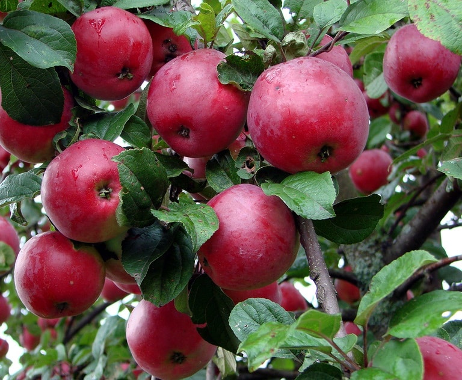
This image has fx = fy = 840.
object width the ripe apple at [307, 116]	7.3 centimeters
